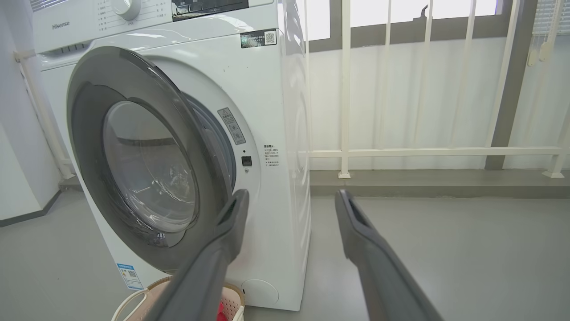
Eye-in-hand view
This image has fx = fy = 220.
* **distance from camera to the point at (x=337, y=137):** 50.7in
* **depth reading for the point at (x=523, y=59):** 39.0in
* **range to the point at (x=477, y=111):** 44.2in
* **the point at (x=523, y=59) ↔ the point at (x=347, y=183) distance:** 41.5in
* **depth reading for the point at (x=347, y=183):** 49.6in
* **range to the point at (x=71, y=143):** 19.4in
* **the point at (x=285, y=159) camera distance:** 17.5in
